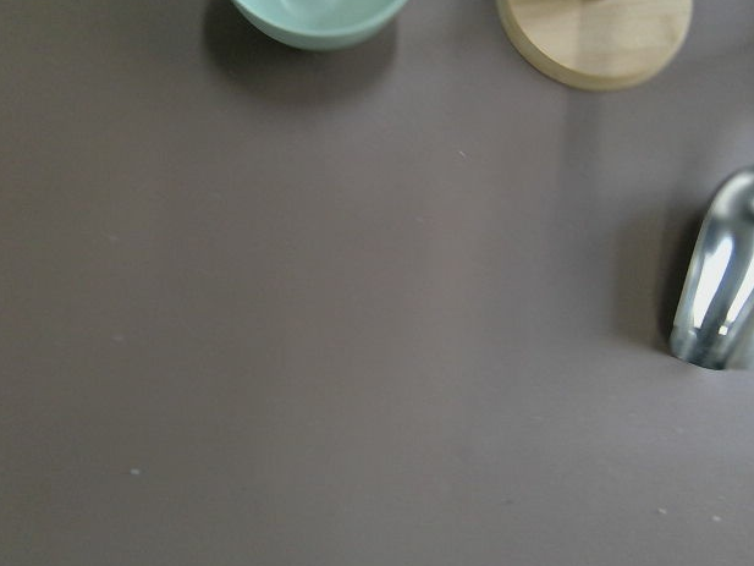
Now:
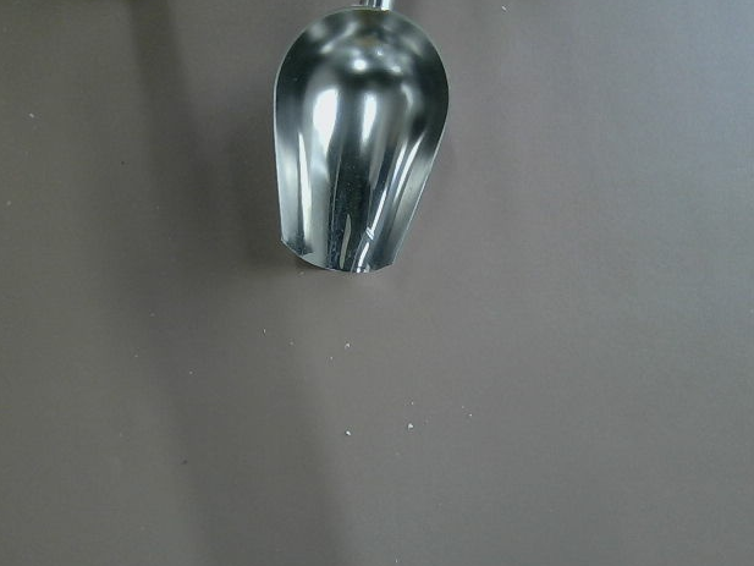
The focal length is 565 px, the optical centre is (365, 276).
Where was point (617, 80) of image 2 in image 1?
out of view
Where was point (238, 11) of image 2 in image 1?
[650, 128]
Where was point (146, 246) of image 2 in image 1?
[528, 291]
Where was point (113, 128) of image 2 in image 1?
[526, 185]
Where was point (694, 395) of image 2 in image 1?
out of view
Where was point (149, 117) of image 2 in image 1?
[559, 186]
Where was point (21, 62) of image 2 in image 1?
[464, 107]
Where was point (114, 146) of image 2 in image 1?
[524, 199]
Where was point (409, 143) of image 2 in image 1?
out of view
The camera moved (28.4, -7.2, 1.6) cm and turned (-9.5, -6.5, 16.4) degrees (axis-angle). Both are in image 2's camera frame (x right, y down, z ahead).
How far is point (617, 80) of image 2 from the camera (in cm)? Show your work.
In image 1: out of view, so can't triangulate
Depth by eye: about 34.4 cm
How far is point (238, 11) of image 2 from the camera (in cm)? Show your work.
In image 1: (650, 128)
Lens distortion: small
Corrected for the turn = (650, 128) rotated by (9.5, 6.5, -16.4) degrees = (683, -88)
Disparity in x = 683 - 238 = 445 px
Pixels from centre = 683 - 365 = 318 px
Depth = (focal length * move right - pixels from centre * move ahead) / disparity = (565 * 28.4 - 318 * 1.6) / 445 = (16046 - 508.8) / 445 = 15537.2 / 445 = 34.9 cm
